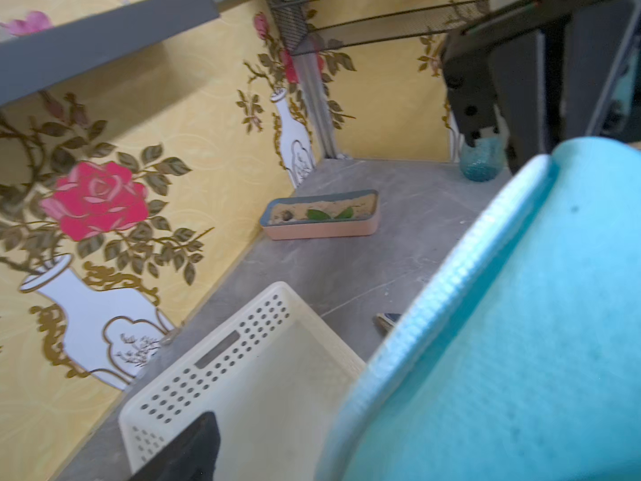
Q: What's the horizontal offset of the white perforated plastic basket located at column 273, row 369 from the tool tip in this view? A rough figure will do.
A: Left 124 mm.
Q: how far forward along the gripper's axis is the white perforated plastic basket relative to the finger tips
A rough figure will do.
A: 275 mm.
